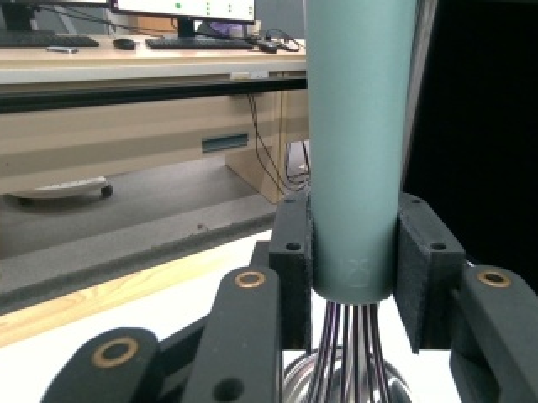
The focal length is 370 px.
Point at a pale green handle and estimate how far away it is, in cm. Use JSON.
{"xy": [358, 143], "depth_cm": 8.2}
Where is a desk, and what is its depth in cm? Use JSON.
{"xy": [81, 101], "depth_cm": 95.3}
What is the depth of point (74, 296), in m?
0.48
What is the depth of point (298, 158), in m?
2.13
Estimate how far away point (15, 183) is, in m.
1.26
